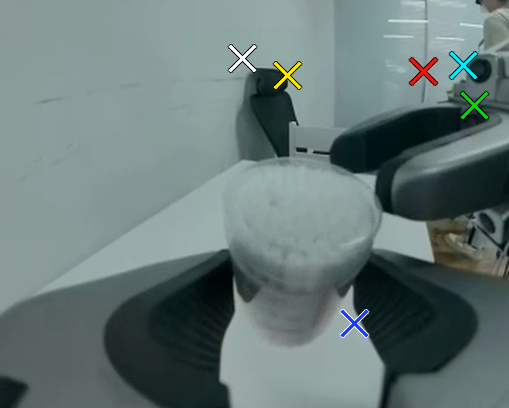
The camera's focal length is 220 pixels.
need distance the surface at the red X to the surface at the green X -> Approx. 2660 mm
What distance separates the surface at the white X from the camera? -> Approx. 1047 mm
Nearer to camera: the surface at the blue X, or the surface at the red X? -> The surface at the blue X
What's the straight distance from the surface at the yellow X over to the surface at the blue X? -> Approx. 1806 mm
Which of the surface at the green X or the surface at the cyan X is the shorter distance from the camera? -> The surface at the green X
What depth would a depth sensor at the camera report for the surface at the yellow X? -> Approx. 1587 mm
